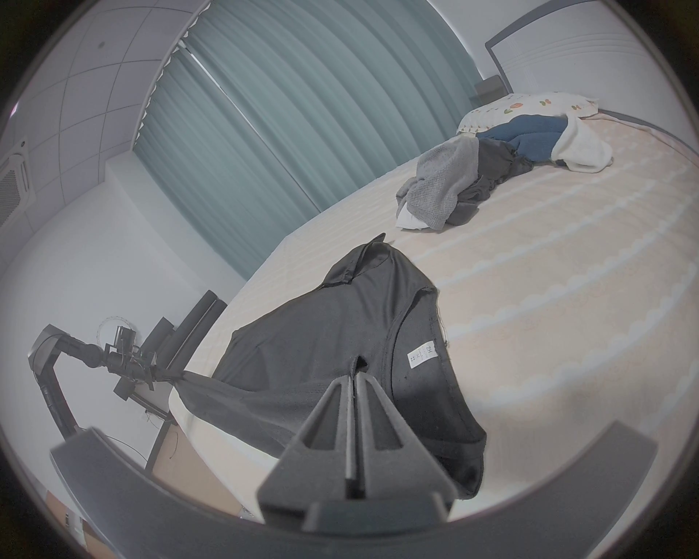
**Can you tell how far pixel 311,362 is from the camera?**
Pixel 311,362 sits 270 millimeters from the camera.

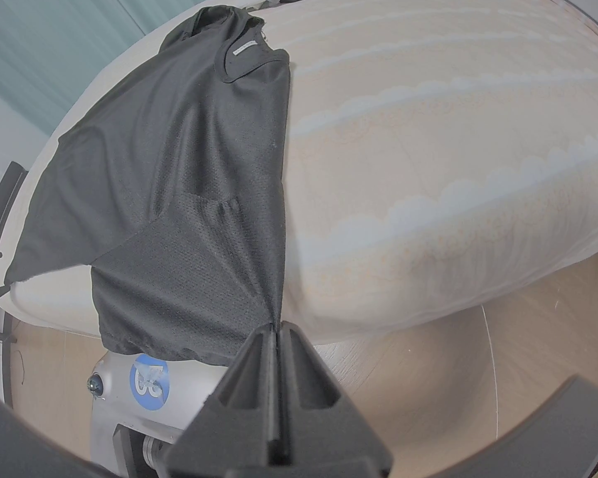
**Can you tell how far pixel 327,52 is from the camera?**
Pixel 327,52 sits 157 millimeters from the camera.

